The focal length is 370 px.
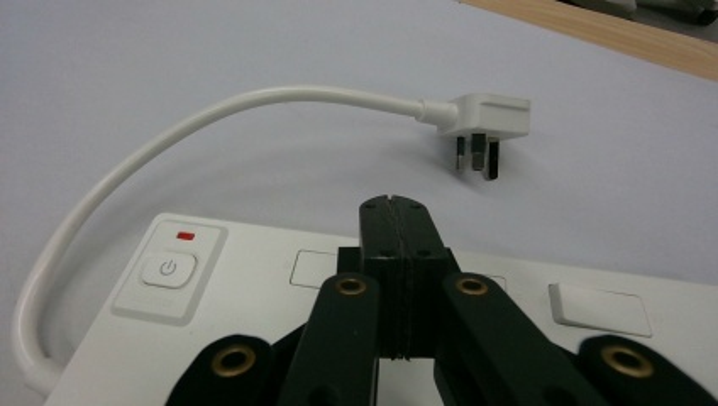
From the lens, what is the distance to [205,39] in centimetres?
27.0

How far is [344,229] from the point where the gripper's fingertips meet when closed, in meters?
0.059

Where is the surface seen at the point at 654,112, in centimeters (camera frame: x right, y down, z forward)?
(17.2, -5.2, 21.2)

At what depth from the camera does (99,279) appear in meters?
0.156

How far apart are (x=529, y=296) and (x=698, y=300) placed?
0.182 ft

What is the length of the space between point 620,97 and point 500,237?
13.7cm

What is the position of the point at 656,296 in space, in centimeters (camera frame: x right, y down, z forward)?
(10.0, 3.2, 12.2)

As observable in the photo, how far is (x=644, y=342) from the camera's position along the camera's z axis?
11.4 cm

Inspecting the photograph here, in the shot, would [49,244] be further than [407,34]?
No

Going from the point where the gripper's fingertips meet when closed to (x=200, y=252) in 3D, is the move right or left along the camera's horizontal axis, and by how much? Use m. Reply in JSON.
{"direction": "left", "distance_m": 0.066}

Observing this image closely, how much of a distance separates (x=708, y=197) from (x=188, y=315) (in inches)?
9.20

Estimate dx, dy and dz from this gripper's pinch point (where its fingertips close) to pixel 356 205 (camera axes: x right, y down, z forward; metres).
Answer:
(-0.010, -0.005, 0.064)

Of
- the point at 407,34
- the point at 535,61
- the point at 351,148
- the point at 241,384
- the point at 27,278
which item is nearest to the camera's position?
the point at 241,384

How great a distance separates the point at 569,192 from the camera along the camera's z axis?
0.588 feet

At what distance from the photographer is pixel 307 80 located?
237mm

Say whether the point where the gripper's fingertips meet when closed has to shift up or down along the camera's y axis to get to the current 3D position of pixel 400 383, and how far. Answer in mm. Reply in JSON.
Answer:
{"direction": "down", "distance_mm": 44}

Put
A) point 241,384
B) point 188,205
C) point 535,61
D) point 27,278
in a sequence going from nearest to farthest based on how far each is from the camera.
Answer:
point 241,384 < point 27,278 < point 188,205 < point 535,61

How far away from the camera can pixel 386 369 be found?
0.095 meters

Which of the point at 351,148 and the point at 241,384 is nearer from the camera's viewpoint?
the point at 241,384

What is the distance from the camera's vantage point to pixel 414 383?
102 mm

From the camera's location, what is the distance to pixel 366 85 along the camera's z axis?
0.764 ft

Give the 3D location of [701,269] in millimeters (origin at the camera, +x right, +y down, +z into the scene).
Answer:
(143, 28, 153)

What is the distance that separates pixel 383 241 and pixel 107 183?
138mm

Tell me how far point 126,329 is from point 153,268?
0.069 feet

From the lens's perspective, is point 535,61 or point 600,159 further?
point 535,61

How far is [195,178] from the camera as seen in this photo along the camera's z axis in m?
0.188

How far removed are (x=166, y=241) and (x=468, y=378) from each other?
0.118m
